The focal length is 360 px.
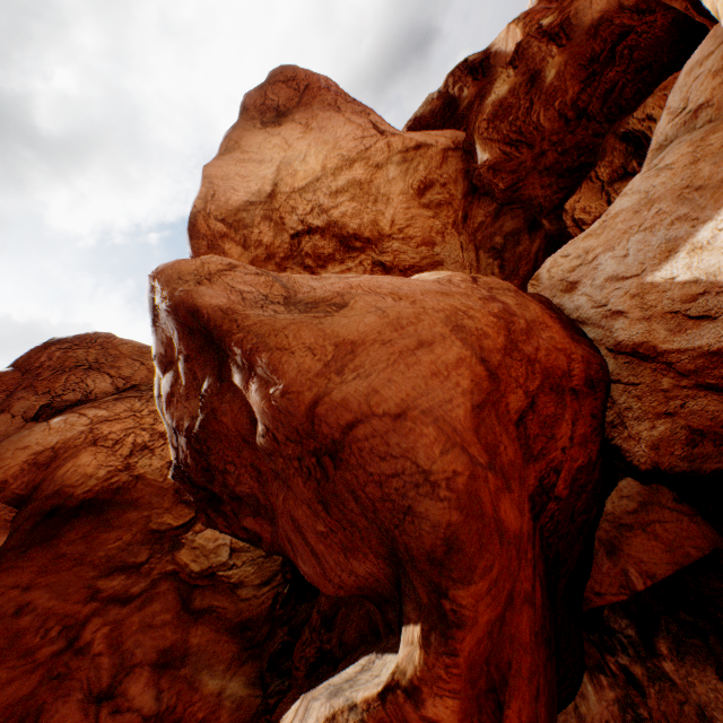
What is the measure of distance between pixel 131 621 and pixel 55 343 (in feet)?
65.3

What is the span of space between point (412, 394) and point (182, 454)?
5.18 m

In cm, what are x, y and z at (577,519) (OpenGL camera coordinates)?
(459, -334, -766)

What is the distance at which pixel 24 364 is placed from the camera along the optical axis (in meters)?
21.5

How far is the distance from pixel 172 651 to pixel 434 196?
807 inches

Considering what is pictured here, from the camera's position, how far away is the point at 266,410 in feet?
15.8

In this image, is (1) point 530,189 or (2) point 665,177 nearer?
(2) point 665,177

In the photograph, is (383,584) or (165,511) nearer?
(383,584)

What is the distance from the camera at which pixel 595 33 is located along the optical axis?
14.5 metres

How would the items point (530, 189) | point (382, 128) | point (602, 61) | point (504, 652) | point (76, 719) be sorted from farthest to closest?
point (382, 128)
point (530, 189)
point (602, 61)
point (76, 719)
point (504, 652)

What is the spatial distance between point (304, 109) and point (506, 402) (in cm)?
2366

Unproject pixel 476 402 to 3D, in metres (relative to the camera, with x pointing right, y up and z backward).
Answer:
(1.49, -0.54, -4.70)

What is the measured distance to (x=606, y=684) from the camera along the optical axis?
356 inches

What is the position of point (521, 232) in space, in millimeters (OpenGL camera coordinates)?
(8229, 6659, -18609)

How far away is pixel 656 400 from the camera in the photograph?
7844 millimetres

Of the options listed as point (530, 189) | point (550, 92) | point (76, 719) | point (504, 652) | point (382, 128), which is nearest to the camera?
point (504, 652)

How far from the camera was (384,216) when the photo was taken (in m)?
18.1

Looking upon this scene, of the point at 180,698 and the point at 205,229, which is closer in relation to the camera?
the point at 180,698

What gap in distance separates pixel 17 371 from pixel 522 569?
27.6m

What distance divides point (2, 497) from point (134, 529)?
4.88 metres

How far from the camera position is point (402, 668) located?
3.68 metres

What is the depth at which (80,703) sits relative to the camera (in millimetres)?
8891

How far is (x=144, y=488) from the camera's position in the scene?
43.0 feet
